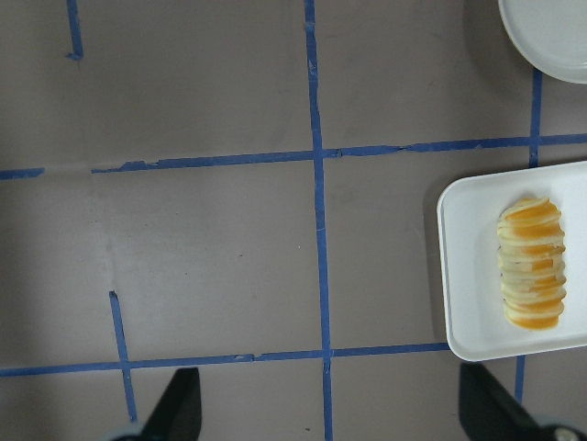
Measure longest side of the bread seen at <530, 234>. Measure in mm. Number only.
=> 144
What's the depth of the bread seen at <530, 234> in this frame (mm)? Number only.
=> 443
